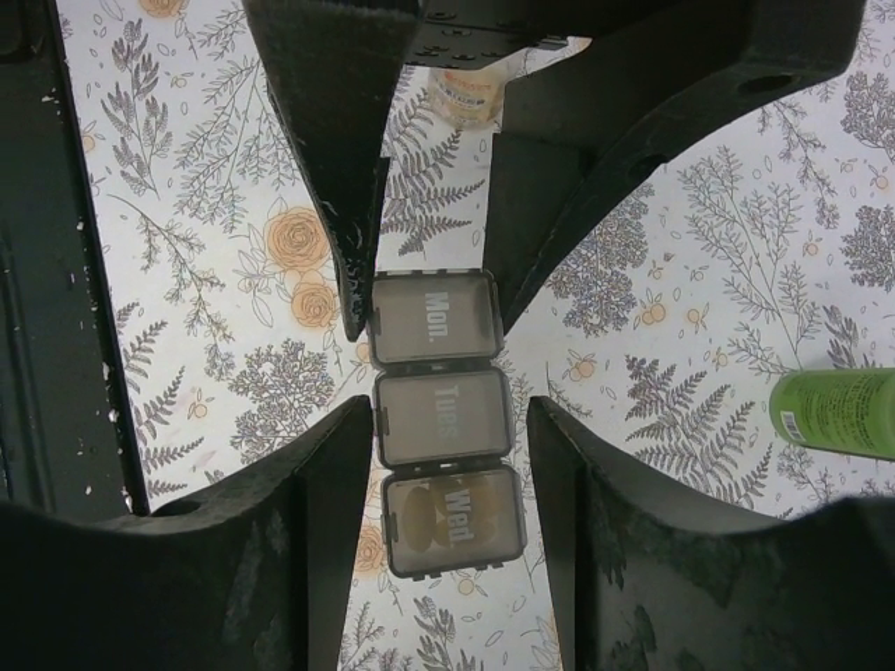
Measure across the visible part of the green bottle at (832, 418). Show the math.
True size ≈ 4.5 cm
Edge pixels: (832, 371), (832, 449)
Size in pixels = 449 − 371 = 78 px
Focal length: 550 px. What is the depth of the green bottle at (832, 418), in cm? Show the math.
Distance = focal length × true size ÷ size in pixels = 550 × 4.5 ÷ 78 = 31.7 cm
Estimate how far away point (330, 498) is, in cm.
10.6
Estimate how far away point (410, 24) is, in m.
0.068
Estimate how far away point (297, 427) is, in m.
0.323
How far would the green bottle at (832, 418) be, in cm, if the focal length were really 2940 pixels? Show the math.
Distance = focal length × true size ÷ size in pixels = 2940 × 4.5 ÷ 78 = 169.6 cm
